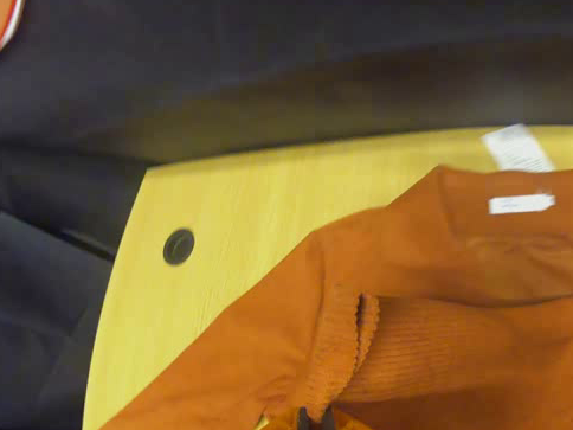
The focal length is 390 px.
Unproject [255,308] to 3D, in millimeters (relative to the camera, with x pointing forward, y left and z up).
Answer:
(387, 34, -111)

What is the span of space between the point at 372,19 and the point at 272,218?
0.28m

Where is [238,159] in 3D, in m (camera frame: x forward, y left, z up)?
(0.522, 0.067, 0.088)

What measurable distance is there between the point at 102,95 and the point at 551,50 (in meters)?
0.40

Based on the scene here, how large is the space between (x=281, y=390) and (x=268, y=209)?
234 millimetres

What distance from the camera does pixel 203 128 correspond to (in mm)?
419

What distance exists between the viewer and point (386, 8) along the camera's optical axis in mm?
215

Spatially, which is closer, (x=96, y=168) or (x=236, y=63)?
(x=236, y=63)

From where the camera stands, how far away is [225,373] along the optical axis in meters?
0.36

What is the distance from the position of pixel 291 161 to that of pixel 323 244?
0.479 feet

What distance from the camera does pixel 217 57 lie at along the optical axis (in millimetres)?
277

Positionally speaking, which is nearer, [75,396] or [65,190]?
[65,190]

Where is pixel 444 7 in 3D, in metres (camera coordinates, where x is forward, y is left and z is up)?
(0.202, -0.100, 0.160)

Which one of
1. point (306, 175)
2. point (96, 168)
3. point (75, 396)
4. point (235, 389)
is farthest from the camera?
point (75, 396)

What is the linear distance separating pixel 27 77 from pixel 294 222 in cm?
35.6

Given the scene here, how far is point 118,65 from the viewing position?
28.9 centimetres

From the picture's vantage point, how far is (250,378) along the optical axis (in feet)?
1.14

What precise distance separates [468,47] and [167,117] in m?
0.30

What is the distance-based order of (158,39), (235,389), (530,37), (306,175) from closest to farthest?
(530,37) < (158,39) < (235,389) < (306,175)

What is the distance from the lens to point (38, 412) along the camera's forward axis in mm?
675

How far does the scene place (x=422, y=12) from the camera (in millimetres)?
212

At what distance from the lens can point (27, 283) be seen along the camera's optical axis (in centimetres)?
64.3

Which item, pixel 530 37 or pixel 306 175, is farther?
pixel 306 175
